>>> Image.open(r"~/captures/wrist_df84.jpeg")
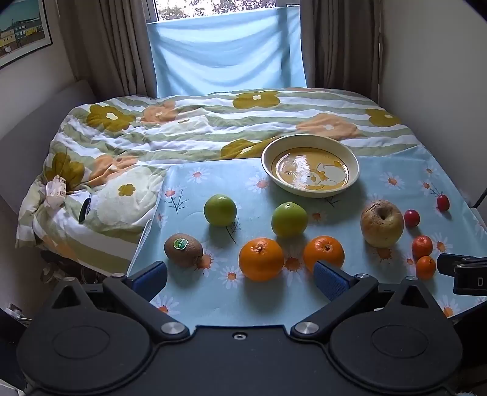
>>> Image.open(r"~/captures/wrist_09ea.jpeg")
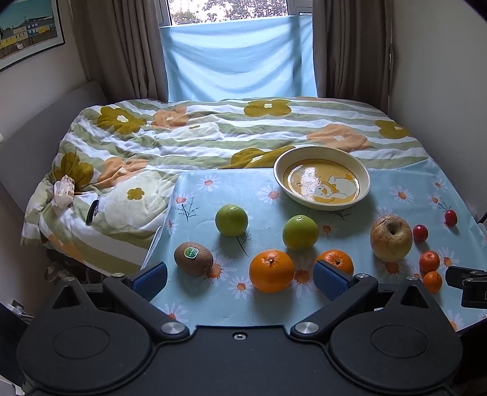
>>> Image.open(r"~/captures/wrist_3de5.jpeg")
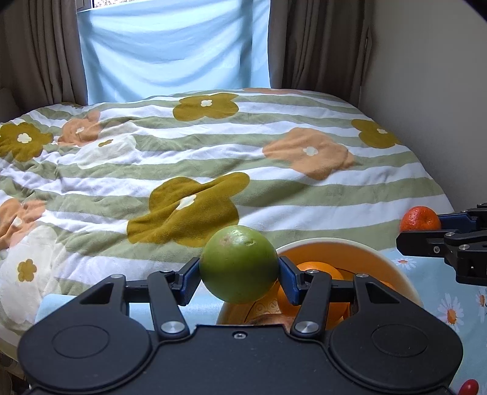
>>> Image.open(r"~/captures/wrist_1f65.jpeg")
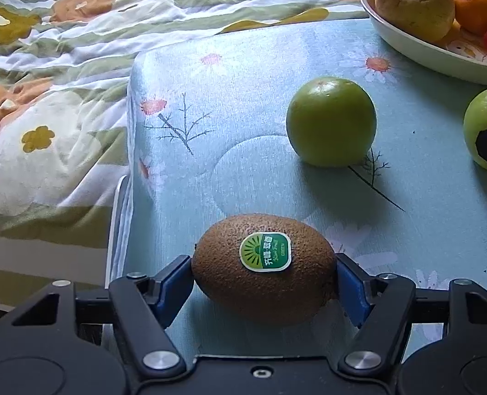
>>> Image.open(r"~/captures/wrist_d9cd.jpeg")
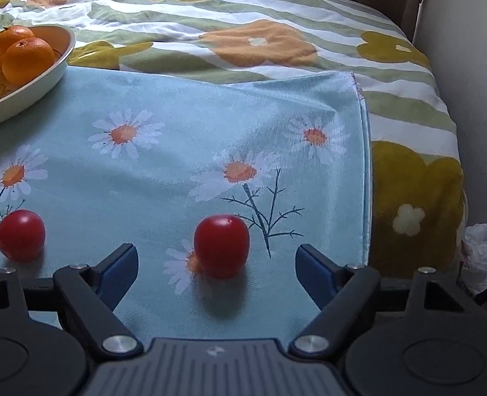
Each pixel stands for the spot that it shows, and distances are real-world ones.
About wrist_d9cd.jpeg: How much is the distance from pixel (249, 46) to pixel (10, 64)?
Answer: Approx. 0.577 m.
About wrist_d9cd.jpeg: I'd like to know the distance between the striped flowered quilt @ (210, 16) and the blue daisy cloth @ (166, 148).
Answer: Approx. 0.755 m.
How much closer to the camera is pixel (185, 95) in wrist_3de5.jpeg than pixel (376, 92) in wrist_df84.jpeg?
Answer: 0.305 m.
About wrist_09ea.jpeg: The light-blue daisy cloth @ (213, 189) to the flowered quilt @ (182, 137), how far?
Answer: Approx. 0.706 m.
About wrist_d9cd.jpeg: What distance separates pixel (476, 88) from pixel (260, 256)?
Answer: Approx. 0.863 m.
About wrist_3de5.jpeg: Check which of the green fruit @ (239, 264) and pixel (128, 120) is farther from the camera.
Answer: Pixel (128, 120).
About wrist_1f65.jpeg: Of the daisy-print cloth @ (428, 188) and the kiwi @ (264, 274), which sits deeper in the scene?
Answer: The daisy-print cloth.
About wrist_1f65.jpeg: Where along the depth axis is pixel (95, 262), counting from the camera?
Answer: Approx. 0.502 m.
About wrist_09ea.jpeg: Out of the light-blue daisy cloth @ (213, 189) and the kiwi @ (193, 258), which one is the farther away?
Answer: The light-blue daisy cloth.
